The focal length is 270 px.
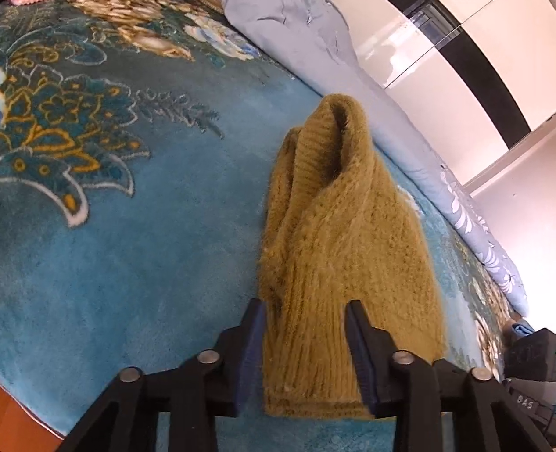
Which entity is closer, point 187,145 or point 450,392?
point 450,392

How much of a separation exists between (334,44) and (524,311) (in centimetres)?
150.1

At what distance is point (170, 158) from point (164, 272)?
0.095m

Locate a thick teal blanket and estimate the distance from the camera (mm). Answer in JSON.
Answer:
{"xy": [91, 242], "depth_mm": 122}

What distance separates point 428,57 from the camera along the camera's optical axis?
53.66 inches

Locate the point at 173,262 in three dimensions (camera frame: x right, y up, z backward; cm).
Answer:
(-6.2, -2.1, -15.0)

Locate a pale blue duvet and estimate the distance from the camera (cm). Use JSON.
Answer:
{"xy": [280, 9], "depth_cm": 53.5}

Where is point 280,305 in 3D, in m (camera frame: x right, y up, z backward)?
(0.001, -0.045, -0.148)

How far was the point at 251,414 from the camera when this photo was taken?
122mm

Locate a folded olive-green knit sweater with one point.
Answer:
(342,242)

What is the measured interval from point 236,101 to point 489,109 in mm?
2068

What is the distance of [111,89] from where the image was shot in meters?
0.191

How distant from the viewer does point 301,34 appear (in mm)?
631

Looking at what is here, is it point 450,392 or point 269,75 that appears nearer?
point 450,392

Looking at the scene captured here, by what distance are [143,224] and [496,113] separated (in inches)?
89.67

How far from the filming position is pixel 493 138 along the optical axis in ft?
4.977

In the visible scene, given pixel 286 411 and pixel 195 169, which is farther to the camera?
pixel 195 169

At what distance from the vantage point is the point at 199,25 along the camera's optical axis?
0.430m

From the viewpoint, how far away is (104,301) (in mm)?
112

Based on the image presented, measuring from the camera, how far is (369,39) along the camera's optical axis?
1.420 m
